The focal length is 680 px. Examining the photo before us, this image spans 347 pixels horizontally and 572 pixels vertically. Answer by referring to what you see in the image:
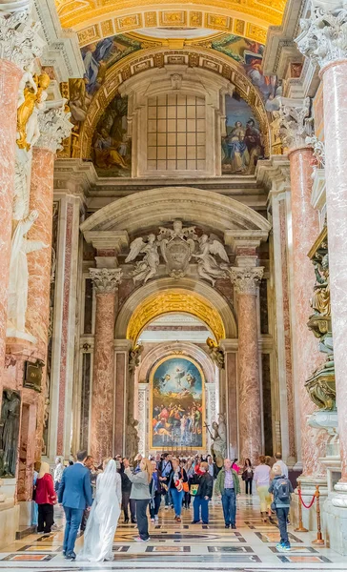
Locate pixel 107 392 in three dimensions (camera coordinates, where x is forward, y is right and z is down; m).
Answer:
(18.91, -1.83, 2.93)

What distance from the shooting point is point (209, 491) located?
36.7ft

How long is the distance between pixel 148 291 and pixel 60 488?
13.2 metres

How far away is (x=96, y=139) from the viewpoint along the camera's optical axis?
20641 millimetres

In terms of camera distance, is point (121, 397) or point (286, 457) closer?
point (286, 457)

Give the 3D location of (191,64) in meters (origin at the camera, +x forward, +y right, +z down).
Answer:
(20.72, 0.53, -6.70)

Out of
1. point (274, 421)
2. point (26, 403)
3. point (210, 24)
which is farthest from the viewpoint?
point (274, 421)

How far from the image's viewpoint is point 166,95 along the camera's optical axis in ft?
69.7

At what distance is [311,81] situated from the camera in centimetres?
1165

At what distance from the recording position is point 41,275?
38.4 feet

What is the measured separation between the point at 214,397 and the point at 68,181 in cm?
1897

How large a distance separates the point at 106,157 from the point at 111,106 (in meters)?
1.65

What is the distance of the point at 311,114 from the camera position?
40.0ft

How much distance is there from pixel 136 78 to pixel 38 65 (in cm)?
931

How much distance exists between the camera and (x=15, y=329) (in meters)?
9.73

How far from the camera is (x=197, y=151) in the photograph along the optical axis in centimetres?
2084

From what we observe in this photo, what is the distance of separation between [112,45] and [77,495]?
49.3 ft

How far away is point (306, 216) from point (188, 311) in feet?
45.4

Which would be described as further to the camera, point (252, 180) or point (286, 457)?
point (252, 180)

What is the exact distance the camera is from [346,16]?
903cm

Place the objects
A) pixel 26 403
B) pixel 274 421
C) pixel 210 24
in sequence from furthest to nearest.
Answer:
pixel 274 421 → pixel 210 24 → pixel 26 403

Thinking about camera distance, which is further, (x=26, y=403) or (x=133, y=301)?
(x=133, y=301)

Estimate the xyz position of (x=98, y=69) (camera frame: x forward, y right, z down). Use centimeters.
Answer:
(1948, -213, -617)
